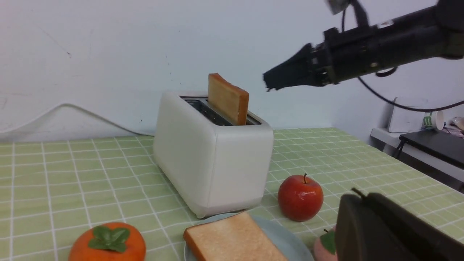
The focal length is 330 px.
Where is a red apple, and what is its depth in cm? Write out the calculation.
Position in the image: (300, 195)
Endpoints: (281, 184), (317, 212)
Apparent size = sqrt((317 - 281)**2 + (212 - 184)**2) = 46 px
Physical size ~ 7.8 cm
Distance from the camera = focal length * physical size / apparent size = 330 * 7.8 / 46 = 56.0 cm
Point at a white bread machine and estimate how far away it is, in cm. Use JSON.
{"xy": [211, 153], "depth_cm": 47.7}
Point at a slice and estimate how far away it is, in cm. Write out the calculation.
Position in the image: (229, 238)
Endpoints: (183, 236), (267, 236)
Apparent size = 267 - 183 = 84 px
Physical size ~ 11.9 cm
Distance from the camera = focal length * physical size / apparent size = 330 * 11.9 / 84 = 46.8 cm
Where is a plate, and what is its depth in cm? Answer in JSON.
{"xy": [289, 244], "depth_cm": 51.0}
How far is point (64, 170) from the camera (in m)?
0.58
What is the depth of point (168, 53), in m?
0.74
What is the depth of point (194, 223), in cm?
51.4
